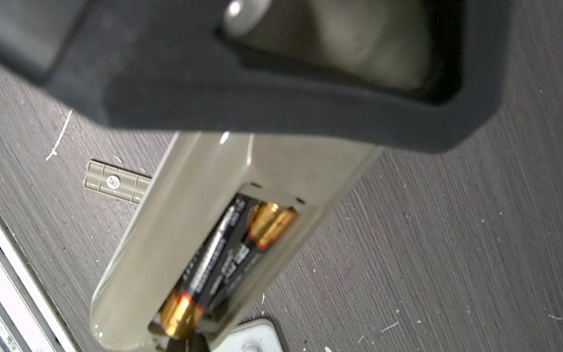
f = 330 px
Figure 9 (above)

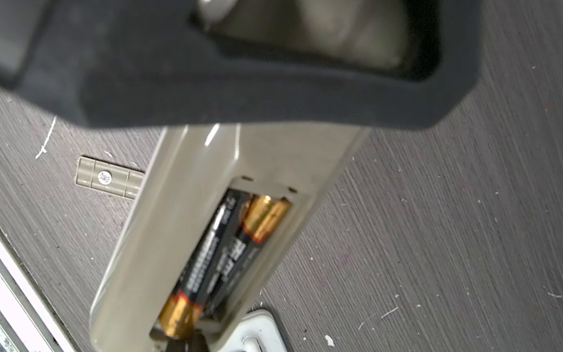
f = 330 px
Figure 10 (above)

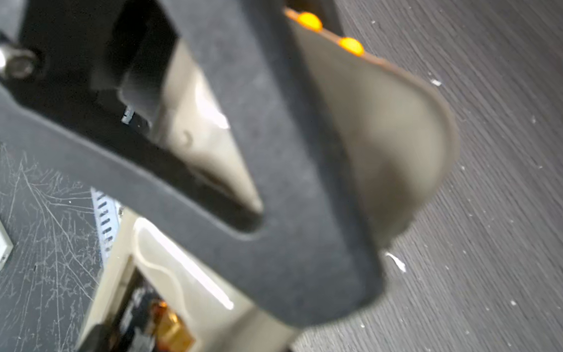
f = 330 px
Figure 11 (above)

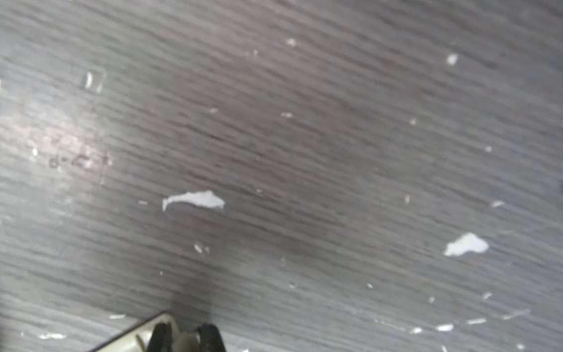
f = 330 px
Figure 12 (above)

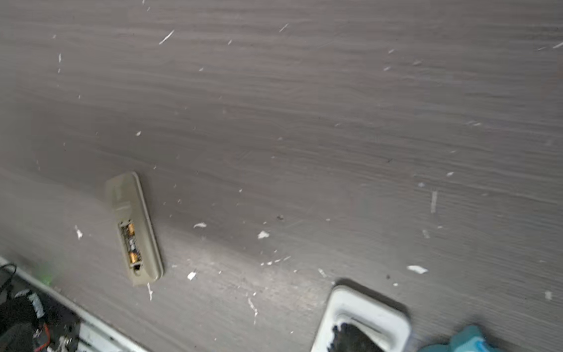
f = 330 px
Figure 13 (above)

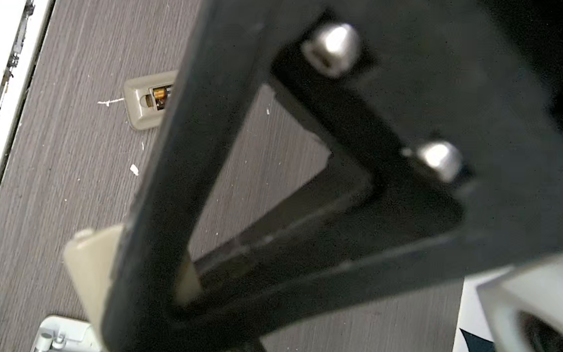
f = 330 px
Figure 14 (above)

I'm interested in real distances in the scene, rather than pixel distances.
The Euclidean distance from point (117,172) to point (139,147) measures 3 cm.
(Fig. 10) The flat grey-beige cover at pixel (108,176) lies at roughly 24 cm from the camera.
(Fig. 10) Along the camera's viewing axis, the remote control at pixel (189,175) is 7 cm out.
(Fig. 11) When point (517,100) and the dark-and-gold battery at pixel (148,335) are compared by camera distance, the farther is point (517,100).
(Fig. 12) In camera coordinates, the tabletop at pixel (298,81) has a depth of 8 cm.
